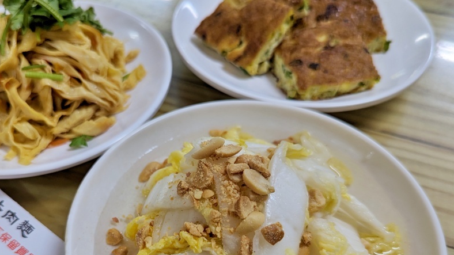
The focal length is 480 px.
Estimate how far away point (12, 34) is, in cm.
27.0
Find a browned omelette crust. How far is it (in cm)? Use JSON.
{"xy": [324, 61], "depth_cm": 29.3}
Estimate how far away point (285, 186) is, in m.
0.204
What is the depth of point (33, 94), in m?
0.279
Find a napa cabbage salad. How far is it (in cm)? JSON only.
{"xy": [257, 249], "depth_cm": 19.2}
